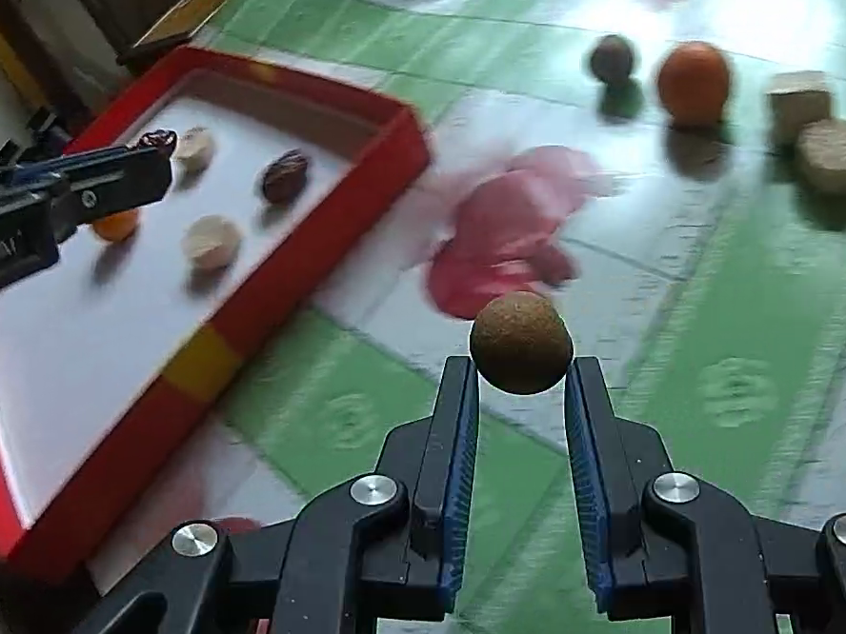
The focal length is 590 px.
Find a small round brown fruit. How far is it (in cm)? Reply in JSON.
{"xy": [517, 341], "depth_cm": 11.9}
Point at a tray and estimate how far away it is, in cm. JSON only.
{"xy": [89, 366], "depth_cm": 22.8}
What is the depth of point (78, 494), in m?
0.158
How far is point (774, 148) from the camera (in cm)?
21.8
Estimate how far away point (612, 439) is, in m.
0.091
